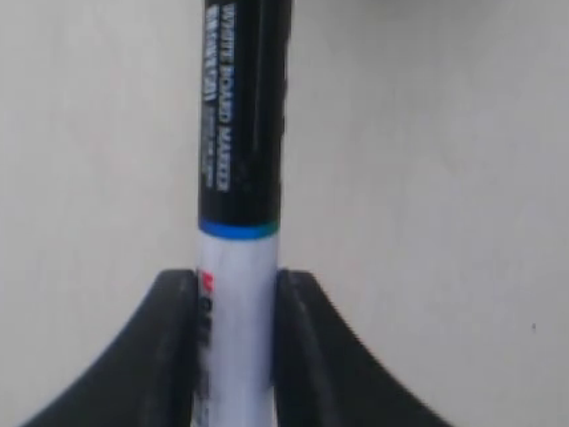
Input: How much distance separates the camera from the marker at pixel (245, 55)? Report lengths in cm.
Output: 9.3 centimetres
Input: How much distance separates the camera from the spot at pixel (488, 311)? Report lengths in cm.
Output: 17.0 centimetres
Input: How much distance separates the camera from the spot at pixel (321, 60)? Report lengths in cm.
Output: 15.9 centimetres
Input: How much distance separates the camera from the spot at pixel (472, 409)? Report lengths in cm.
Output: 18.0 centimetres
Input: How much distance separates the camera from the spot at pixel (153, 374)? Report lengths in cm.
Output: 8.2 centimetres
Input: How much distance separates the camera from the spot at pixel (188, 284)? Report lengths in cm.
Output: 10.8 centimetres
